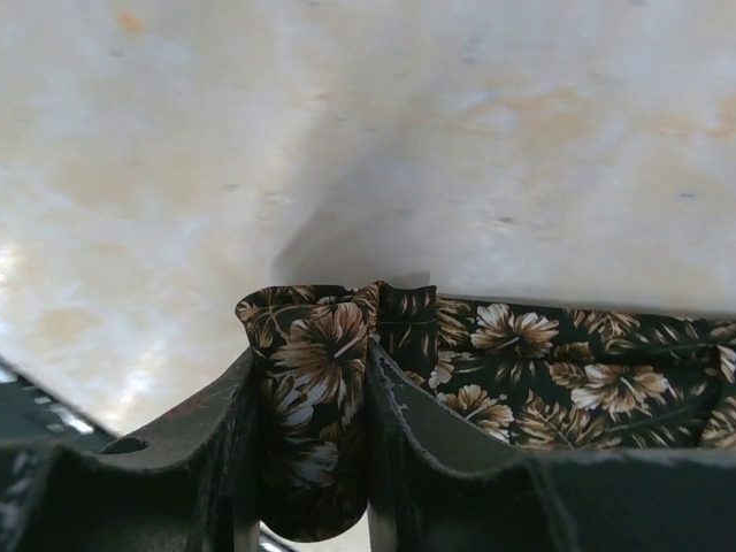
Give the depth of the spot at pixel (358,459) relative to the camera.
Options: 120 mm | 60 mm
120 mm
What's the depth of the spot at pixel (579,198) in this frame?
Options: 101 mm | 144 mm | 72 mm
144 mm
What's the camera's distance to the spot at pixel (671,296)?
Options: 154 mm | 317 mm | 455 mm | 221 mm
154 mm
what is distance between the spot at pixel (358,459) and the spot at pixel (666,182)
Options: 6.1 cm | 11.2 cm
11.2 cm
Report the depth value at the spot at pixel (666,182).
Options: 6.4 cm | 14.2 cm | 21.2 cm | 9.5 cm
14.2 cm
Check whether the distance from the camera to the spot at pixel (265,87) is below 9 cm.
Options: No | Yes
No
